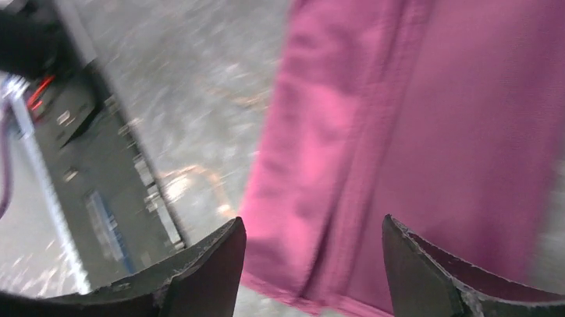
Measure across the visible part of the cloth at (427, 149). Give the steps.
True size ~ 16.9 cm
Edge pixels: (269, 110), (551, 180)
Apparent size = sqrt((551 - 269)**2 + (180 - 110)**2) = 291 px
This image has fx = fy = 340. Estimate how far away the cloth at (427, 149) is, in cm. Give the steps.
Depth = focal length * true size / apparent size = 340 * 16.9 / 291 = 19.7 cm
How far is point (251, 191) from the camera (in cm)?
23.3
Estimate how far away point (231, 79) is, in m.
0.25
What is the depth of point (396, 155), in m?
0.20
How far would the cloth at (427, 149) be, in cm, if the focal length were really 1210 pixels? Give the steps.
Depth = focal length * true size / apparent size = 1210 * 16.9 / 291 = 70.3 cm
